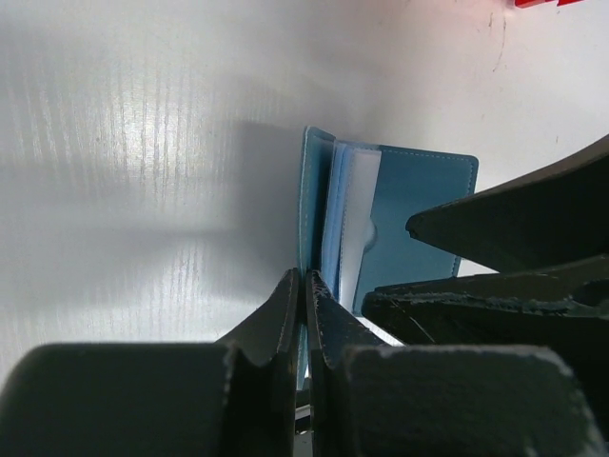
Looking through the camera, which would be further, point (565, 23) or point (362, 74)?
point (565, 23)

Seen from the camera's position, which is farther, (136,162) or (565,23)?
(565,23)

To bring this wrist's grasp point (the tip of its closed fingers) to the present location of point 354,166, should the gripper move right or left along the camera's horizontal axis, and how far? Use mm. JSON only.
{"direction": "right", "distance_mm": 23}

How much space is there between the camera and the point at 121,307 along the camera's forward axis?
16.6cm

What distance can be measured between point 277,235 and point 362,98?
0.287ft

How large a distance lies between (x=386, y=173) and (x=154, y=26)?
0.129 meters

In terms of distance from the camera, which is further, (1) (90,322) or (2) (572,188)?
(1) (90,322)

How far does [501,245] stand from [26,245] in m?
0.191

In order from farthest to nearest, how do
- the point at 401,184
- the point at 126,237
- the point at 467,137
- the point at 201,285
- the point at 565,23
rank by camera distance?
the point at 565,23, the point at 467,137, the point at 401,184, the point at 201,285, the point at 126,237

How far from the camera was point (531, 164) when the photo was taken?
306 millimetres

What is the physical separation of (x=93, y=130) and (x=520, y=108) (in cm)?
28.7

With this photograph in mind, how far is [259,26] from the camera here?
0.540ft

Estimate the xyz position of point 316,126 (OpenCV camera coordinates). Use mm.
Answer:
(10, -55, 192)

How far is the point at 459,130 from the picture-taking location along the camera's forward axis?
24.9cm

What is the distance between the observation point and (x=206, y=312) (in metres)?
0.188

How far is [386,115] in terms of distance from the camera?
214 mm

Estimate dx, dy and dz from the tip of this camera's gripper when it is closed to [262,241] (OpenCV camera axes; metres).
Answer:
(-0.017, -0.014, 0.044)

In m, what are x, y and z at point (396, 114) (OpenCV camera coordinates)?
(0.058, -0.070, 0.217)

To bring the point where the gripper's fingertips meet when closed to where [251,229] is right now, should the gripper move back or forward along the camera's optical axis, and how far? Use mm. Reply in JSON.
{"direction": "forward", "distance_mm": 39}

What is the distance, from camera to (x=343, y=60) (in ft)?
0.625

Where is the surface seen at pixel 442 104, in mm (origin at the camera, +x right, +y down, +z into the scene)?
(92, -82, 235)

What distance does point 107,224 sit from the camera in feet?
0.506

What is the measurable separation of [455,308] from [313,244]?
56 mm

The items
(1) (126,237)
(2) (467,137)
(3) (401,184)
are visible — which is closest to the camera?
(1) (126,237)

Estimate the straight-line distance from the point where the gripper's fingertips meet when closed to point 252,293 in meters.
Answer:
0.056

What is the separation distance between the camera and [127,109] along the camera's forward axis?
147mm
